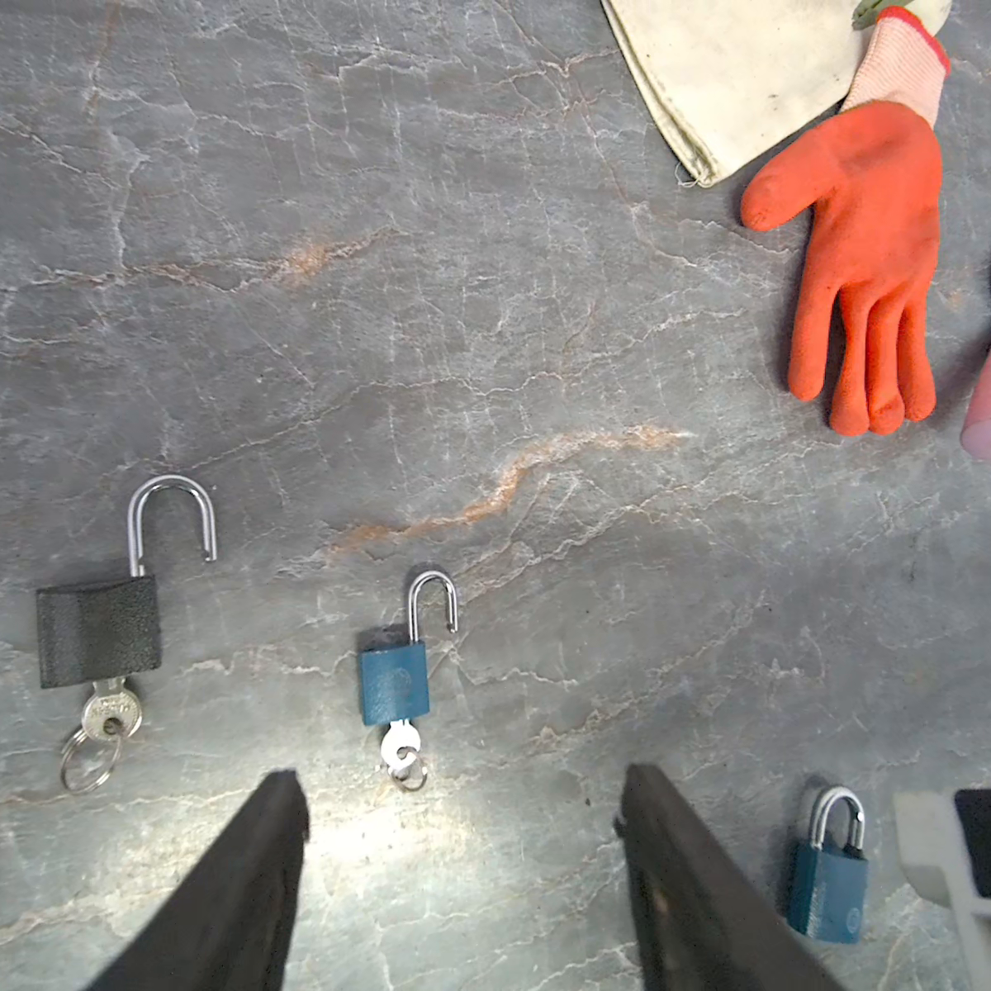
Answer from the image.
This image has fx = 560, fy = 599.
Input: Would lifting the orange glove straight up in the picture leave it on the left side of the image?
Output: No.
Input: Which side edge, right or left, would the orange glove leave the frame through if it took the longest horizontal path out?
Output: Left.
